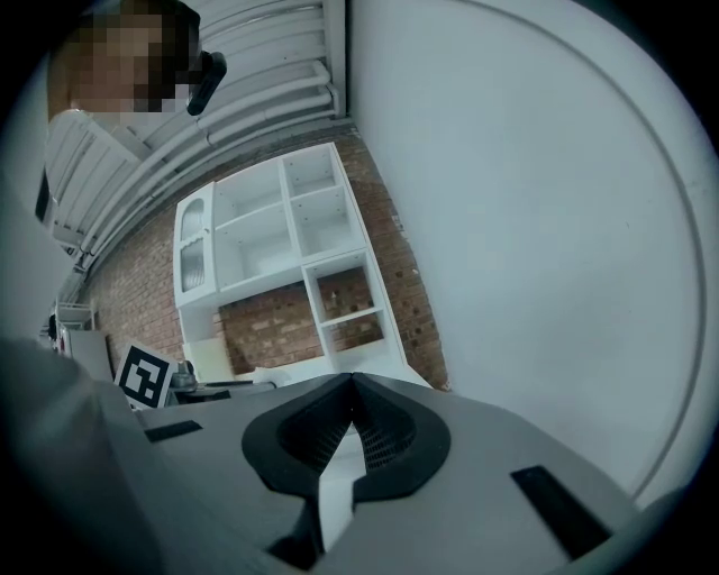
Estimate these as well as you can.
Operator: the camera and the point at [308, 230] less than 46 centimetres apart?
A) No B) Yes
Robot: A) No
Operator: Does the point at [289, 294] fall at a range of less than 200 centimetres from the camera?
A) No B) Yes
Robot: B) Yes
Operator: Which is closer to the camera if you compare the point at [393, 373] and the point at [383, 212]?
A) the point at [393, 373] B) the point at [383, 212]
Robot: A) the point at [393, 373]
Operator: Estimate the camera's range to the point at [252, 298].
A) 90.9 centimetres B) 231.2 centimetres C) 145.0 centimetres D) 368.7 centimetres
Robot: A) 90.9 centimetres
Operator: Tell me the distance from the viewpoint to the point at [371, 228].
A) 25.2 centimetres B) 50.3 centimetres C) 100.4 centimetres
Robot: C) 100.4 centimetres
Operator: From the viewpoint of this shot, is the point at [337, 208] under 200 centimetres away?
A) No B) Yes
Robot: B) Yes
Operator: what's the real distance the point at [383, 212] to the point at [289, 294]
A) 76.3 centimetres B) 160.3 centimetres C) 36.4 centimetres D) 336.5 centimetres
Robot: A) 76.3 centimetres
